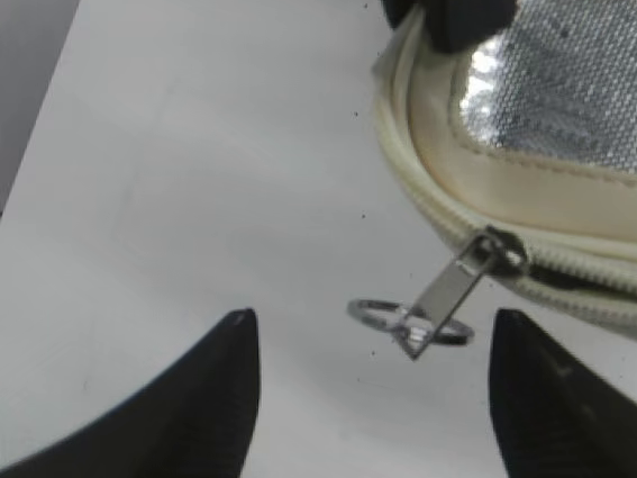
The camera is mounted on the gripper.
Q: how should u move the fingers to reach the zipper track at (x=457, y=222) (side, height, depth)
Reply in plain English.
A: About 0.016m to the right, 0.034m up and 0.002m back.
